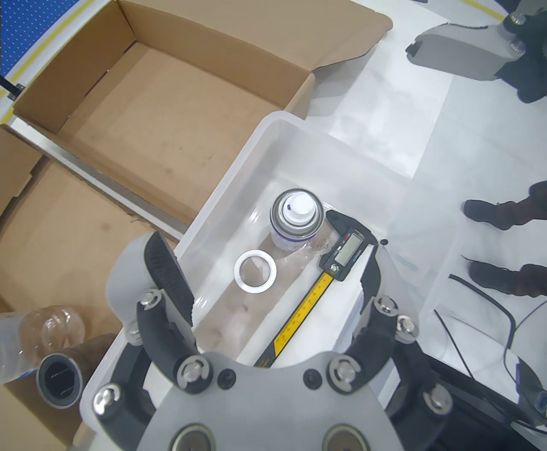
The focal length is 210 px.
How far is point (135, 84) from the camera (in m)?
0.295
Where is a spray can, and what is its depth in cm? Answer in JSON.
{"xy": [297, 213], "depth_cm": 14.3}
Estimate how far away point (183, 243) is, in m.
0.161
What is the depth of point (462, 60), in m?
0.092
